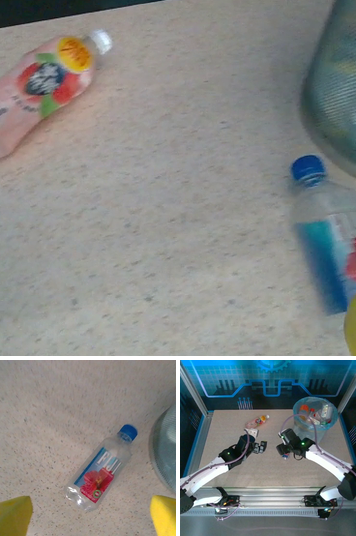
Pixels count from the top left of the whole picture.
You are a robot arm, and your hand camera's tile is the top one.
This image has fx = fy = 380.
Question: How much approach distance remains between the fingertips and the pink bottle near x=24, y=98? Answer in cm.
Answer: ~31.4 cm.

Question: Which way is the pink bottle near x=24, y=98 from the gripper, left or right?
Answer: Left.

